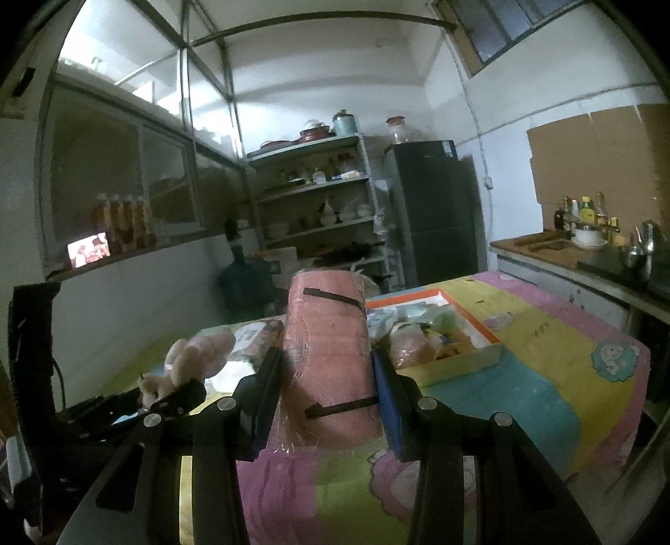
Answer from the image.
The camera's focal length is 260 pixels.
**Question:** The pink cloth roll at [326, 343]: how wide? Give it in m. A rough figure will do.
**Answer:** Around 0.04 m.

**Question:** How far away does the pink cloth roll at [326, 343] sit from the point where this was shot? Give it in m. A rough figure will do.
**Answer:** Around 0.11 m.

